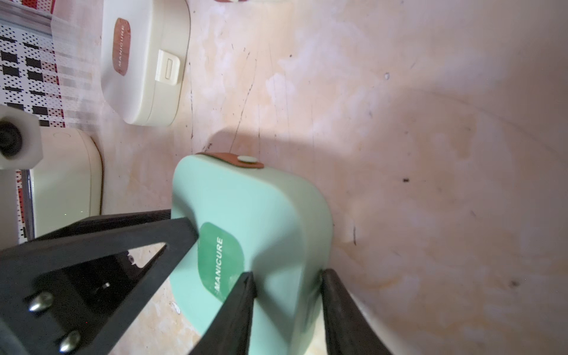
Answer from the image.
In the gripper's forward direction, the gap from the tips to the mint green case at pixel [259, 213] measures 1.5 centimetres.
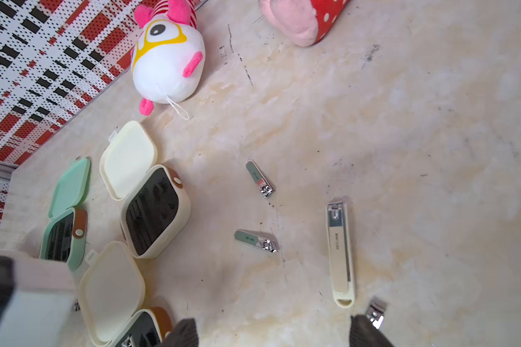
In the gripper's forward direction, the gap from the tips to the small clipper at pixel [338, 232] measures 12.6 centimetres.
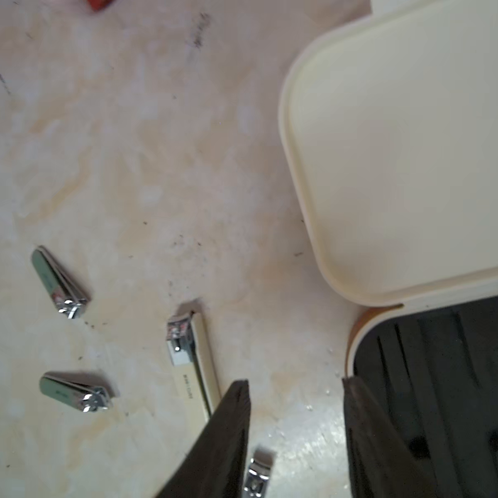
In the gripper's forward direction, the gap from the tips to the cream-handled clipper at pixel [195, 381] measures 4.8 centimetres.
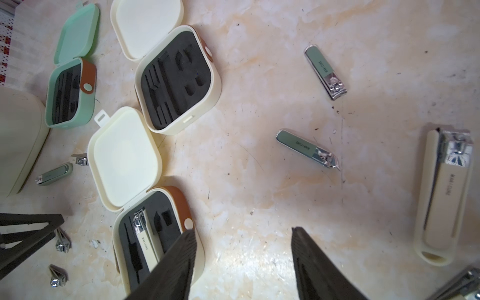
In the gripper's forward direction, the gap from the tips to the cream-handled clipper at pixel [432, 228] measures 2.3 centimetres.
